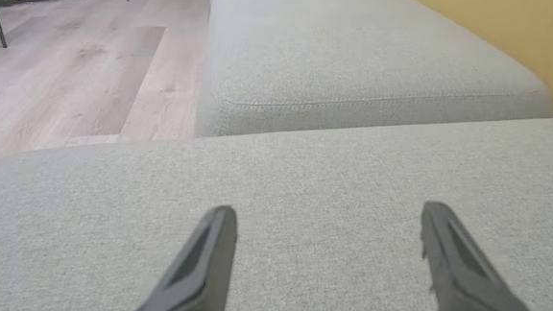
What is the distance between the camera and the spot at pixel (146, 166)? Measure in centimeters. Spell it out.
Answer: forty-four centimetres
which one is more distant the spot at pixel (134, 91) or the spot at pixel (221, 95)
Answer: the spot at pixel (134, 91)
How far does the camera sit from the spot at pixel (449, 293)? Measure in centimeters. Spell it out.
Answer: eight centimetres
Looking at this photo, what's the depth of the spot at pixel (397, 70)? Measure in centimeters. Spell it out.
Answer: seventy-two centimetres
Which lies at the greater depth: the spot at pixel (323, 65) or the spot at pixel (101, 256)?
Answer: the spot at pixel (323, 65)
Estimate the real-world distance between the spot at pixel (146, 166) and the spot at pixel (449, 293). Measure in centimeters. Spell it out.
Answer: thirty-nine centimetres
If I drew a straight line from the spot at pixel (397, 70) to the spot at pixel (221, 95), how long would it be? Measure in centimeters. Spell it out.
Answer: twenty-seven centimetres
